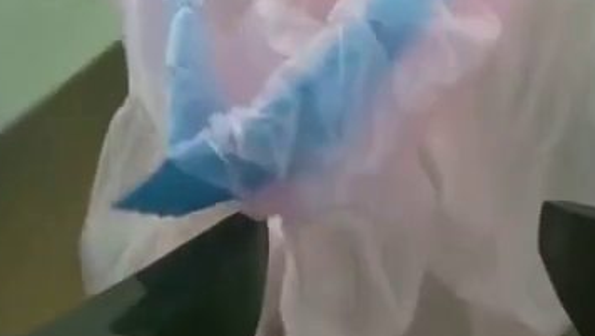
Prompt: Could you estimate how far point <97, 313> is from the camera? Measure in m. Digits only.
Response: 0.071

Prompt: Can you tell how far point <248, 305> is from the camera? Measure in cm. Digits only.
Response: 9.7

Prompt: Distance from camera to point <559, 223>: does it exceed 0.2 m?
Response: no

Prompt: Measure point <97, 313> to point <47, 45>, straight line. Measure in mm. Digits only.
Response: 1920

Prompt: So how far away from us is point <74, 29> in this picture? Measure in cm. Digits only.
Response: 181.6

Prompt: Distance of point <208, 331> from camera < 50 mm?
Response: no

